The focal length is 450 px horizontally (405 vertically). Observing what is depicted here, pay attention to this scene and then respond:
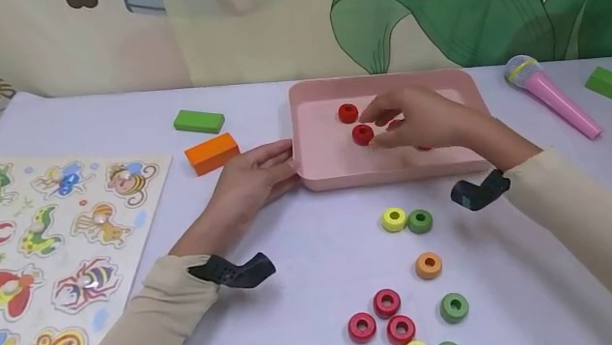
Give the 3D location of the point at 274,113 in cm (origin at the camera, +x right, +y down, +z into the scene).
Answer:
(-4.6, -9.7, 67.9)

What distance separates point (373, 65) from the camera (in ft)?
2.234

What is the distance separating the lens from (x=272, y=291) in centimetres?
51.3

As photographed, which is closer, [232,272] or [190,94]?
[232,272]

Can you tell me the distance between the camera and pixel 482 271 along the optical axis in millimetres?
502

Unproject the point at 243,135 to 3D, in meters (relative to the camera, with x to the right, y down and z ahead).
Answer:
(-0.086, -0.058, 0.651)

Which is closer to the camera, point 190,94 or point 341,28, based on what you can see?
point 341,28

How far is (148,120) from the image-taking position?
2.233 feet

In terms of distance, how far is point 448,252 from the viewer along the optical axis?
0.519 metres

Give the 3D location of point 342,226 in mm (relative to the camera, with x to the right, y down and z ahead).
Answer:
(44, 69, 549)

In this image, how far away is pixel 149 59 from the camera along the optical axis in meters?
0.662

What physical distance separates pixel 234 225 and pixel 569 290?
365 millimetres

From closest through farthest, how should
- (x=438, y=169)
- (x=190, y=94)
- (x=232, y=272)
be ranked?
(x=232, y=272)
(x=438, y=169)
(x=190, y=94)

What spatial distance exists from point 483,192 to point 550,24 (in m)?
0.370

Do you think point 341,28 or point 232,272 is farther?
point 341,28

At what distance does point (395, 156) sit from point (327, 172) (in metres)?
0.094

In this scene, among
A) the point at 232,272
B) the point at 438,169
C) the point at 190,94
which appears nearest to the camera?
the point at 232,272

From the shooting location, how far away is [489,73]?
2.238 ft

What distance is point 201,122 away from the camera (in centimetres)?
64.2

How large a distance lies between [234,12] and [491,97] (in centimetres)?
39.7

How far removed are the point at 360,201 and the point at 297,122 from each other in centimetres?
16.0

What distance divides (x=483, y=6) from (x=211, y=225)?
1.591ft

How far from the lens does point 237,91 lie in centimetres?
71.6
